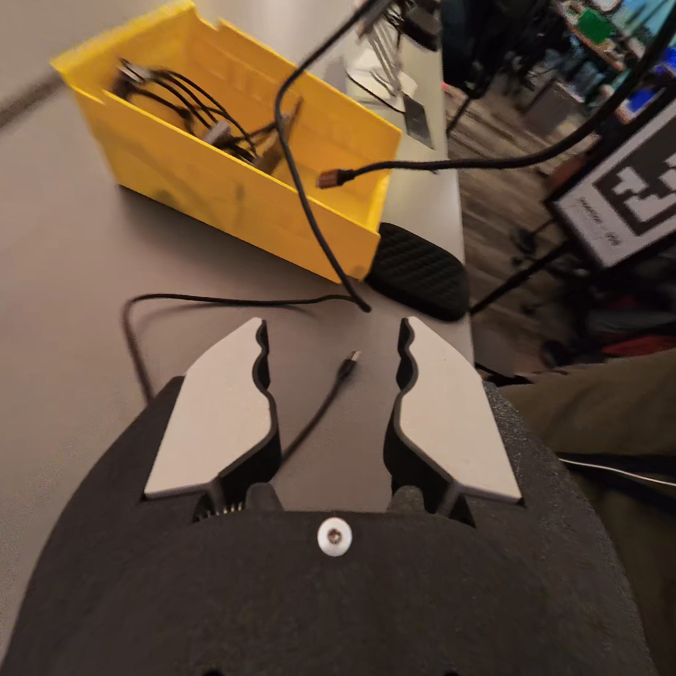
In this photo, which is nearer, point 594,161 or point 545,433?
point 545,433

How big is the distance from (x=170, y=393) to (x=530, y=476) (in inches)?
3.75

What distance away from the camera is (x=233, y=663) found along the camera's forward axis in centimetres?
3.7

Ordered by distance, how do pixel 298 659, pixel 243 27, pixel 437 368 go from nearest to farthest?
pixel 298 659 < pixel 437 368 < pixel 243 27

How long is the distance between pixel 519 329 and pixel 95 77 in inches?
75.15

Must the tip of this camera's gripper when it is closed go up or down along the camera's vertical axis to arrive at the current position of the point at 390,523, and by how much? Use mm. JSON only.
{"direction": "down", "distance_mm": 42}

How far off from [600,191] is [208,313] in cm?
81.5

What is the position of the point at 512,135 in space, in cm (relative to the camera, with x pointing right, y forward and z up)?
(182.3, 297.0, 212.2)

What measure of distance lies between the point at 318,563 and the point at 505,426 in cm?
5.7

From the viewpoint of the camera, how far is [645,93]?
7.140 ft

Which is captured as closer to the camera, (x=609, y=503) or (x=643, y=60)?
(x=643, y=60)

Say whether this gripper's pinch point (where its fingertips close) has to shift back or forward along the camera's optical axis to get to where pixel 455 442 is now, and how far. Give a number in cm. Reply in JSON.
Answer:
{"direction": "back", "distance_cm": 7.3}

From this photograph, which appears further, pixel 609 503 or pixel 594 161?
pixel 594 161

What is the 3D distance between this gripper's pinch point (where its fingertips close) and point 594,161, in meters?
0.806

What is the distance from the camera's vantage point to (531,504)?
58mm

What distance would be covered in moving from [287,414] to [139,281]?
0.618 feet

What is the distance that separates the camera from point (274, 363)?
28.6 cm

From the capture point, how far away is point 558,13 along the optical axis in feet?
9.802

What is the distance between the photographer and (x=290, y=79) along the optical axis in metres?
0.275

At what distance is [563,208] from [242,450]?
0.888 m

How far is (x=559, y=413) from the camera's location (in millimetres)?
360

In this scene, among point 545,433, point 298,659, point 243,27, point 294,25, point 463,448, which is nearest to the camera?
point 298,659

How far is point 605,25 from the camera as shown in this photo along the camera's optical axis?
2752 mm

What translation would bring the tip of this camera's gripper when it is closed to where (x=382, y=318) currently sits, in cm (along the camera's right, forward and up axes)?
(5.9, 22.3, 1.7)

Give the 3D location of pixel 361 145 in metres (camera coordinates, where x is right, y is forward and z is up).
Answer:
(0.032, 0.393, 0.267)

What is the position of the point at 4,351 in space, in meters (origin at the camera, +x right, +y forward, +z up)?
(-0.247, 0.210, -0.010)

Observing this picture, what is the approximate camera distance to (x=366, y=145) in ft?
1.287
